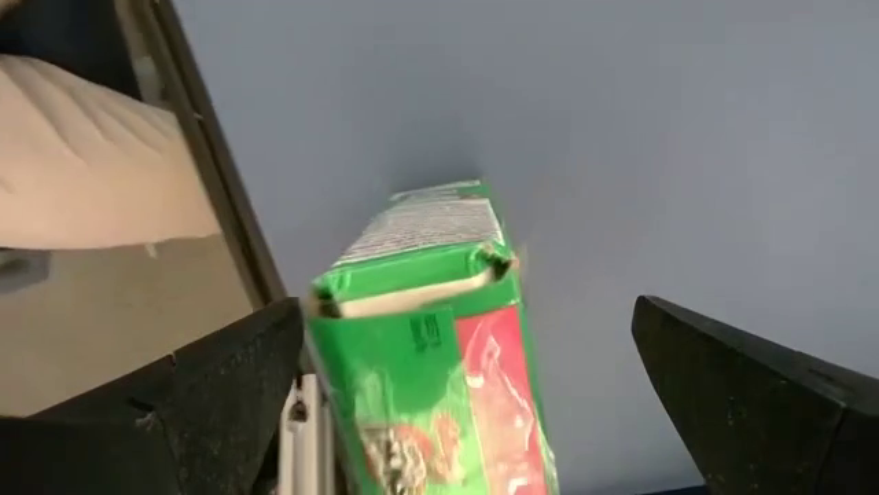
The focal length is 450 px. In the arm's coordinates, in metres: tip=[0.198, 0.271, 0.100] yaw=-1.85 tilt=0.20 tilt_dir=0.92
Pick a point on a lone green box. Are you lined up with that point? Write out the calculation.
Lone green box: pixel (426, 365)
Spot straight below the gripper: (478, 321)
Offset right in the image ≈ -0.007 m
Offset up in the image ≈ 0.005 m (as if seen from straight overhead; perspective puts the point's pixel below the landing spot)
Image right, in the arm's axes = (cos(yaw), sin(yaw)) = (cos(-1.85), sin(-1.85)) = (-0.276, -0.961)
Image up, in the arm's axes = (-sin(yaw), cos(yaw)) = (0.961, -0.276)
Move = offset right × image right + offset up × image up = -0.007 × (-0.276, -0.961) + 0.005 × (0.961, -0.276) = (0.007, 0.005) m
New position = tip + move = (0.198, 0.271) + (0.007, 0.005) = (0.205, 0.276) m
Distance to move = √(0.007² + 0.005²) = 0.009 m
Lined up (within 0.02 m)? 0.009 < 0.02, so yes
